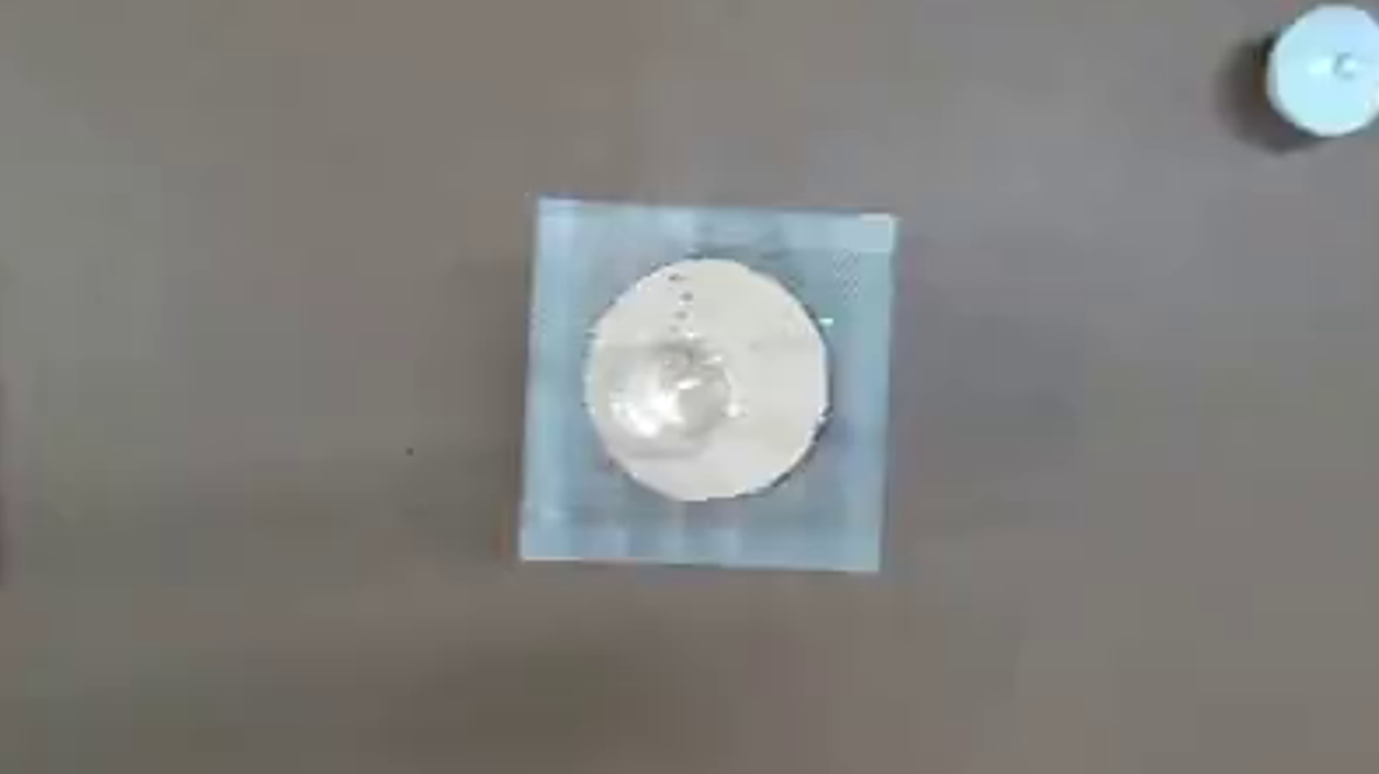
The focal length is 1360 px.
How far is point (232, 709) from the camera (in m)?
0.61
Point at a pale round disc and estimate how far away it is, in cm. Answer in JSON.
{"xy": [743, 453], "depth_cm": 46.6}
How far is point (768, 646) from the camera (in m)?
0.60
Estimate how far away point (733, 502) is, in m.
0.47
